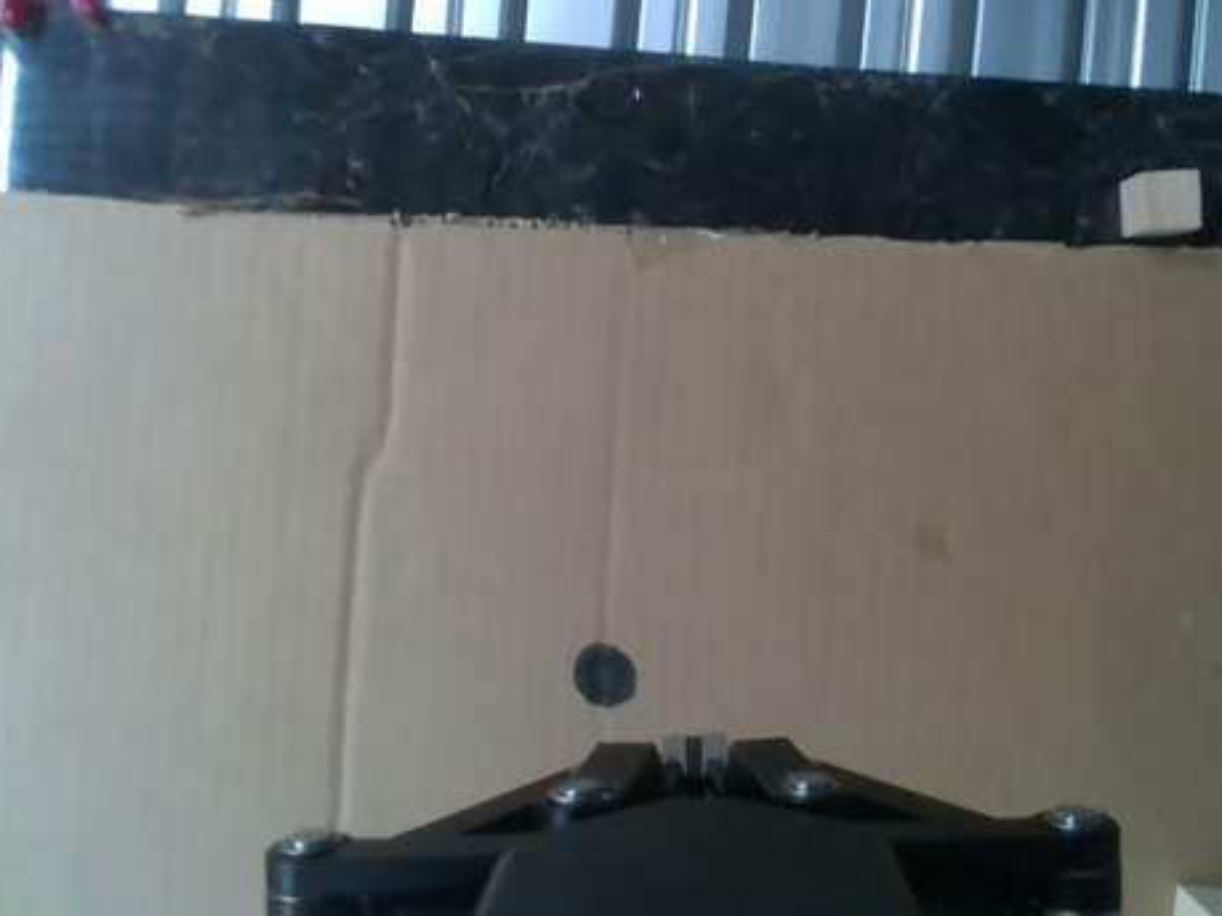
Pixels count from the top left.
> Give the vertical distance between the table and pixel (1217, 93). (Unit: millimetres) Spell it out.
Zero millimetres
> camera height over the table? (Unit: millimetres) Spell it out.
Four hundred twenty-three millimetres
